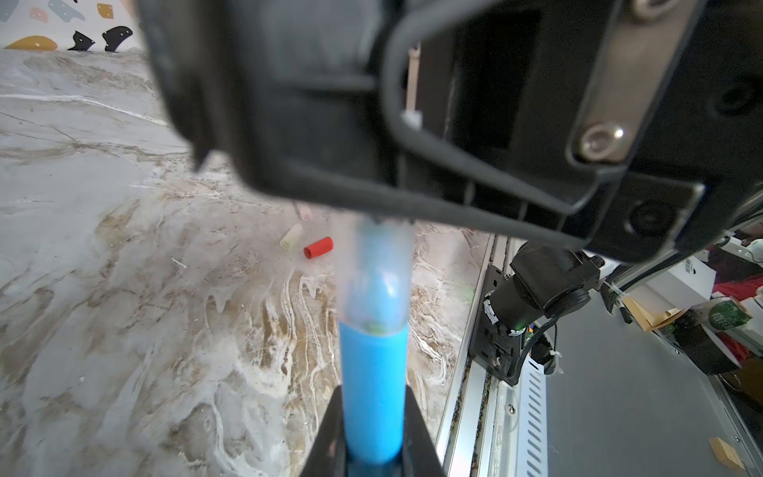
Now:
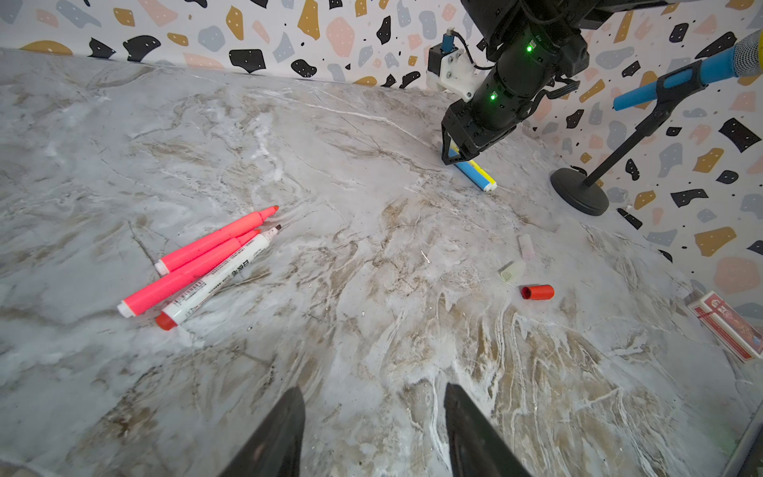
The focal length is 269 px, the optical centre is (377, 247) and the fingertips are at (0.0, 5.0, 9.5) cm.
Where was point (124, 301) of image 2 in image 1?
out of view
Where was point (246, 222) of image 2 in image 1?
out of view
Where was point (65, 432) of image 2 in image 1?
out of view
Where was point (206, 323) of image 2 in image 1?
out of view
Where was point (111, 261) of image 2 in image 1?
out of view
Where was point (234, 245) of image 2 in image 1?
out of view
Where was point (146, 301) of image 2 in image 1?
out of view
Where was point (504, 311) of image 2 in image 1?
[289, 281]
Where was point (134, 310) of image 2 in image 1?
out of view
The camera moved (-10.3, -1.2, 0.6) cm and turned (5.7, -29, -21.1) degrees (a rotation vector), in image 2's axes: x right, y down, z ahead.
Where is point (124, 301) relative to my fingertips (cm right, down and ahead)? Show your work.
In image 1: out of view, so can't triangulate
Depth ≈ 20.0 cm
Right of the camera ≈ -18.9 cm
Down from the camera ≈ 3.8 cm
Offset = (right, down, depth) − fingertips = (-18.9, 3.8, 20.0) − (0.0, 5.0, 9.5) = (-18.9, -1.2, 10.5) cm
Between the fingers? no
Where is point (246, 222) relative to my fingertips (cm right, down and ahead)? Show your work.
In image 1: out of view, so can't triangulate
Depth ≈ 27.2 cm
Right of the camera = (x − centre x) × depth / focal length = (246 − 377) × 27.2 / 269 = -13.2 cm
Down from the camera = (y − centre y) × depth / focal length = (222 − 247) × 27.2 / 269 = -2.5 cm
Offset = (right, down, depth) − fingertips = (-13.2, -2.5, 27.2) − (0.0, 5.0, 9.5) = (-13.2, -7.5, 17.7) cm
Between the fingers? no
